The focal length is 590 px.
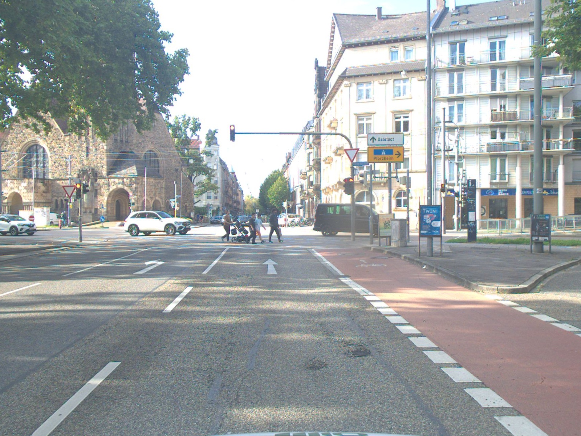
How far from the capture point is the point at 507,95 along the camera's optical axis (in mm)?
56964

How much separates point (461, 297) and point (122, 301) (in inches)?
234

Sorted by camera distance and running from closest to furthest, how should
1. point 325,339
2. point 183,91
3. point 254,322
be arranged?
point 325,339 → point 254,322 → point 183,91

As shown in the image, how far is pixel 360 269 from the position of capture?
1576 cm

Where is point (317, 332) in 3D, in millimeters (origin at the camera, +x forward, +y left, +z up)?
(7522, -345, -1395)

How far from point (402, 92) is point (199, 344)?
6303 cm

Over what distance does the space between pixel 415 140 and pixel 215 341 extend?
2170 inches

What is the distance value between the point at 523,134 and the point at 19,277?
2058 inches

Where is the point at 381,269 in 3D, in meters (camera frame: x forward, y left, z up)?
(15.57, -2.43, -1.31)

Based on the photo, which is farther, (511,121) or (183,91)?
(511,121)

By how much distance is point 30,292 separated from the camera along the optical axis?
11635mm

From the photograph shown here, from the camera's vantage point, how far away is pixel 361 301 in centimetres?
999

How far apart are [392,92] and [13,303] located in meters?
54.6

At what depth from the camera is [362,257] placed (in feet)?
62.2

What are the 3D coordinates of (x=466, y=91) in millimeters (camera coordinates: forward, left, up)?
(58041, -17428, 11985)

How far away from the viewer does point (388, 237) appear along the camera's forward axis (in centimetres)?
2462

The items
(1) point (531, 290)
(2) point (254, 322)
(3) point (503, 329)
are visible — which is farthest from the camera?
(1) point (531, 290)

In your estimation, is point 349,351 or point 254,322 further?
point 254,322

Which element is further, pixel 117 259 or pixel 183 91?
pixel 183 91

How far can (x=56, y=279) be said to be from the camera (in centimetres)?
1382

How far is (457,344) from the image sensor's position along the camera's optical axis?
22.2 feet

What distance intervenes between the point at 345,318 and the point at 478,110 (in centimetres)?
5350

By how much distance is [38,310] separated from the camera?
30.1 feet
